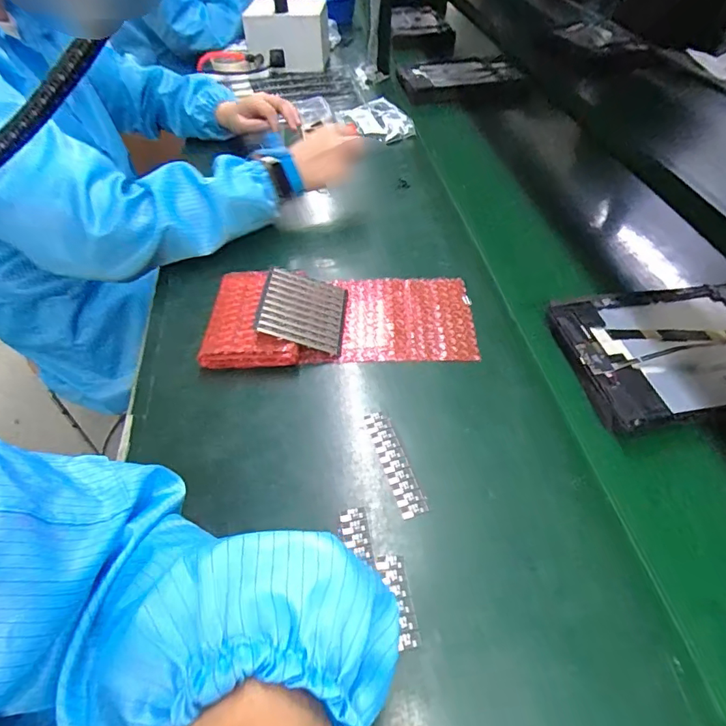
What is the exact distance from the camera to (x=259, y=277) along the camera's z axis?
0.507m

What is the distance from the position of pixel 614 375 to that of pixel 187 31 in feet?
4.295

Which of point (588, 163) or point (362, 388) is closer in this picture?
point (362, 388)

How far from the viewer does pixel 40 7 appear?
2.336 feet

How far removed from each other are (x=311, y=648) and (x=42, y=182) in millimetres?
544

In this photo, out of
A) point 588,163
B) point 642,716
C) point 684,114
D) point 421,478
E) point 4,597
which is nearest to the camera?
point 4,597

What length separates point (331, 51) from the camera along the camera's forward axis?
3.402 feet

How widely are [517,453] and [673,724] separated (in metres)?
0.186

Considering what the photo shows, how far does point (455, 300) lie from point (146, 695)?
43.2cm

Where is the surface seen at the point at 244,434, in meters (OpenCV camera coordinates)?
(-0.105, 0.063, 0.416)

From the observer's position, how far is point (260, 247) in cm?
62.9

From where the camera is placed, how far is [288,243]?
24.83 inches

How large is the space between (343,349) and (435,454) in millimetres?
143

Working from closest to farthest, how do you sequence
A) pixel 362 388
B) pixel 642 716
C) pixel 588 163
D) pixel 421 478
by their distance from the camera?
pixel 642 716 → pixel 421 478 → pixel 362 388 → pixel 588 163

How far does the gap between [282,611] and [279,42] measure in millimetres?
1156

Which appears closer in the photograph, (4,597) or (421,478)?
(4,597)

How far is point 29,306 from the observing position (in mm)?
683

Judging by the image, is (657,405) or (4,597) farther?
(657,405)

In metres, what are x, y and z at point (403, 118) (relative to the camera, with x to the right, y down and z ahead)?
(0.065, -0.398, 0.767)

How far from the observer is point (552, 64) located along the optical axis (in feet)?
3.733

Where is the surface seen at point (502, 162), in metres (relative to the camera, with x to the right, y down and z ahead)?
(0.304, -0.438, 1.031)

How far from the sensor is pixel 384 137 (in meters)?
0.750

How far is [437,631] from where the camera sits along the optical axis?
312 millimetres
